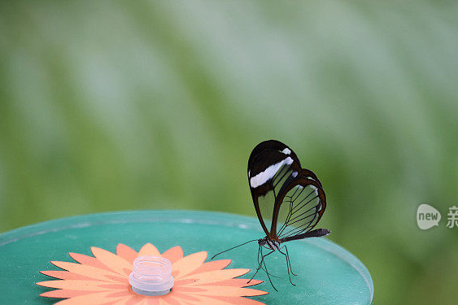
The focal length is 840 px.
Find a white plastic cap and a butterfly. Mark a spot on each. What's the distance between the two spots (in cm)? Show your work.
White plastic cap: pixel (151, 276), depth ≈ 25.7 cm
Butterfly: pixel (283, 200), depth ≈ 29.6 cm
Difference in the image plane ≈ 4.8 cm
Depth difference = 29.6 - 25.7 = 3.9 cm
Straight-line distance = sqrt(difference in the image plane^2 + depth difference^2) = sqrt(4.8^2 + 3.9^2) = 6.2 cm
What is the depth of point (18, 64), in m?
0.441
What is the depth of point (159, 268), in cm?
25.8
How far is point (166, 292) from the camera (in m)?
0.260
